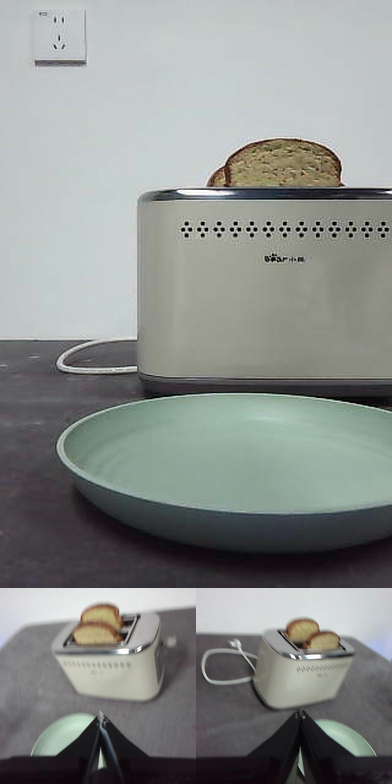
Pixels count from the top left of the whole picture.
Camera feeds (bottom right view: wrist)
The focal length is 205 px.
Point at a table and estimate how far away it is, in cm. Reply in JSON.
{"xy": [220, 663], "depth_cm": 65.8}
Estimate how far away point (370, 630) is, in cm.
136.0
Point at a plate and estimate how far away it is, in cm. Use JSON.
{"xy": [346, 736], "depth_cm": 51.5}
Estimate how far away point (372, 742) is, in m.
0.550
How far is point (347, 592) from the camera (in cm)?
105.6
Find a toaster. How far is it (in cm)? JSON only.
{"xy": [301, 677], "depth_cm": 48.9}
